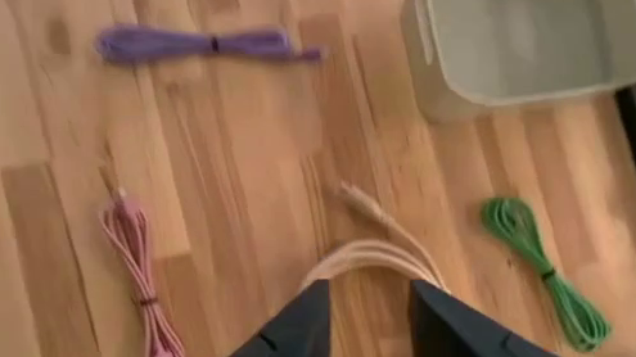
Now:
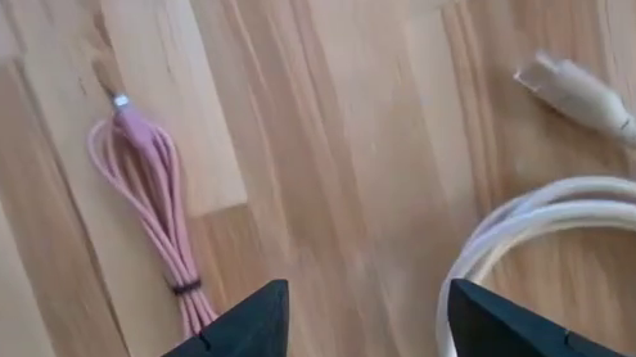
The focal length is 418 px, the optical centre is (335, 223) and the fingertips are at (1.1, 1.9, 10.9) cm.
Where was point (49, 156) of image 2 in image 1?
[61, 221]
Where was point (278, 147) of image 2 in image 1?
[211, 221]
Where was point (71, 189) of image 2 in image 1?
[72, 242]
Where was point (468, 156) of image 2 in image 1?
[313, 229]
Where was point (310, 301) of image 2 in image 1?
[224, 310]
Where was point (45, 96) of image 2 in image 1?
[64, 185]
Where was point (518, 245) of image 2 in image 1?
[339, 275]
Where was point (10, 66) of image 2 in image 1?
[42, 166]
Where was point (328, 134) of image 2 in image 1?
[239, 215]
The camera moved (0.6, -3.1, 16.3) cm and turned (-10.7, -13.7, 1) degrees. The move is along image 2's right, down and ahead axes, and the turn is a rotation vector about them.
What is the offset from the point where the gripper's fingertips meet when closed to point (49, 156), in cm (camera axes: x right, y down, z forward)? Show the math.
Same point in image 1: (61, 221)
Lens distortion: small
Corrected for the turn = (61, 221) rotated by (10.7, 13.7, -1) degrees = (183, 150)
Disparity in x = 183 - 49 = 134 px
Pixels from centre = 183 - 335 = -152 px
Depth = (focal length * move right - pixels from centre * move ahead) / disparity = (418 * 0.6 - (-152) * 16.3) / 134 = (250.8 - (-2477.6)) / 134 = 2728.4 / 134 = 20.4 cm
Right of the camera ≈ -14.2 cm
Down from the camera ≈ -3.4 cm
Offset = (right, down, depth) - fingertips = (-14.2, -3.4, 20.4) - (1.1, 1.9, 10.9) = (-15.3, -5.3, 9.5) cm
Would closing now pinch that exact spot? no
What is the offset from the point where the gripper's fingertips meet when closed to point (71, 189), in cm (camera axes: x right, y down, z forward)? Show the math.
Same point in image 1: (72, 242)
Lens distortion: small
Corrected for the turn = (72, 242) rotated by (10.7, 13.7, -1) degrees = (194, 169)
Disparity in x = 194 - 71 = 123 px
Pixels from centre = 194 - 335 = -141 px
Depth = (focal length * move right - pixels from centre * move ahead) / disparity = (418 * 0.6 - (-141) * 16.3) / 123 = (250.8 - (-2298.3)) / 123 = 2549.1 / 123 = 20.7 cm
Right of the camera ≈ -13.3 cm
Down from the camera ≈ -1.7 cm
Offset = (right, down, depth) - fingertips = (-13.3, -1.7, 20.7) - (1.1, 1.9, 10.9) = (-14.4, -3.6, 9.8) cm
Would closing now pinch that exact spot? no
